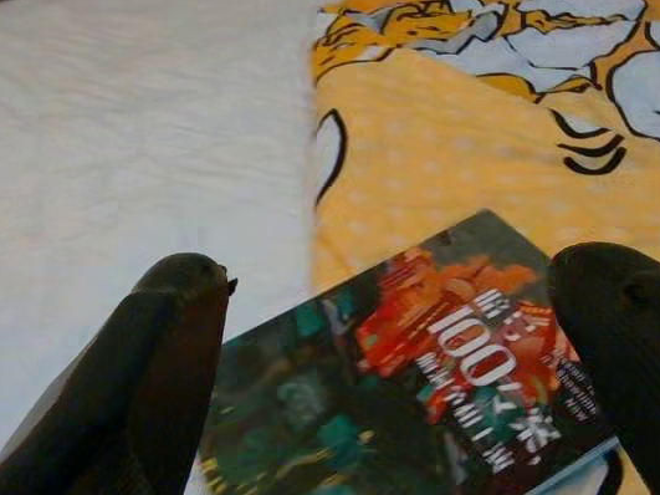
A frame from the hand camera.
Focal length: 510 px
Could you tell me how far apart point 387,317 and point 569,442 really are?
3.9 inches

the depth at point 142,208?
16.2 inches

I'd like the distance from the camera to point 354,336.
10.0 inches

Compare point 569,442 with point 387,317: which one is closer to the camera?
point 569,442

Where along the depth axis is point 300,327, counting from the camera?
10.5 inches

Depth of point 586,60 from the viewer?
17.8 inches

